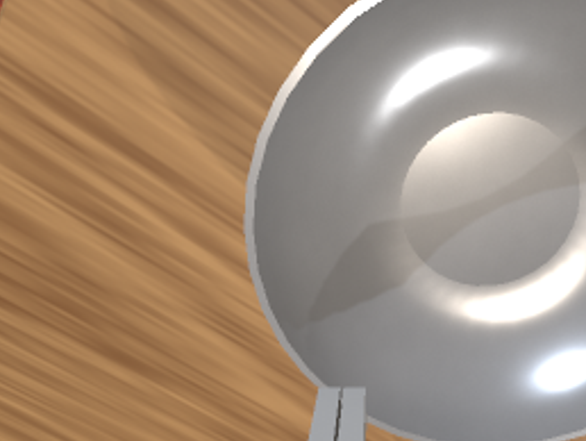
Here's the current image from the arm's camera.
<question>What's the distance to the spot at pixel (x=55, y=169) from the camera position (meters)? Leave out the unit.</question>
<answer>0.270</answer>
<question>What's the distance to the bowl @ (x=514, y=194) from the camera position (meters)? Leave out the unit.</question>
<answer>0.239</answer>
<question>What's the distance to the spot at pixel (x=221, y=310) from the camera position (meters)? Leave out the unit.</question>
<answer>0.281</answer>
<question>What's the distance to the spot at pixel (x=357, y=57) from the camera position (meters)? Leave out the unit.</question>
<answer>0.211</answer>
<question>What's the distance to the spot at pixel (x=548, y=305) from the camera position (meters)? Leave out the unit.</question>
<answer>0.249</answer>
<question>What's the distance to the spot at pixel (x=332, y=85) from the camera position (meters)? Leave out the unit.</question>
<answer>0.215</answer>
